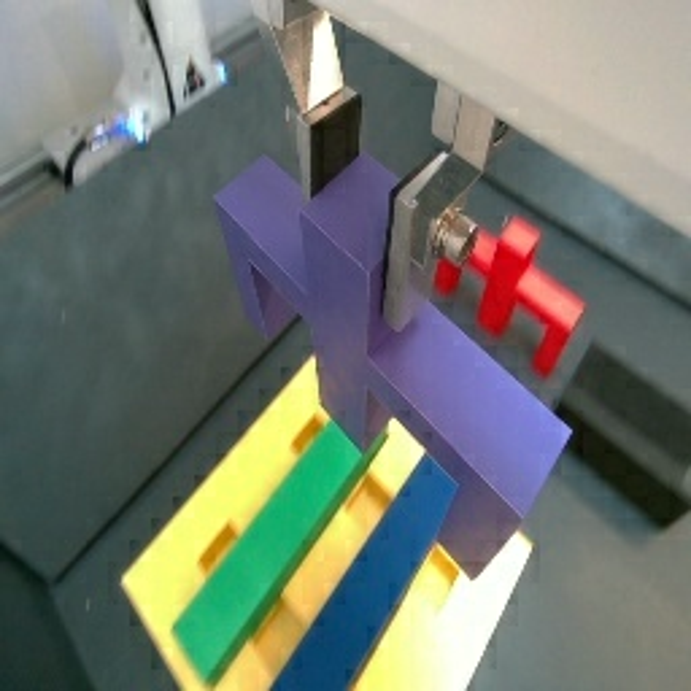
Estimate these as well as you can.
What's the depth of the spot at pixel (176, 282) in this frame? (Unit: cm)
42.7
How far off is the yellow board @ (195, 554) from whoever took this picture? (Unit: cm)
33.5
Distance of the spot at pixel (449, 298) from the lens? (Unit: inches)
20.6
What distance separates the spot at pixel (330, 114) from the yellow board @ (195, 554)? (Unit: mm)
292
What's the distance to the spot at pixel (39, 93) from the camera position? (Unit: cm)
62.5
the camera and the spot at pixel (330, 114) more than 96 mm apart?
yes
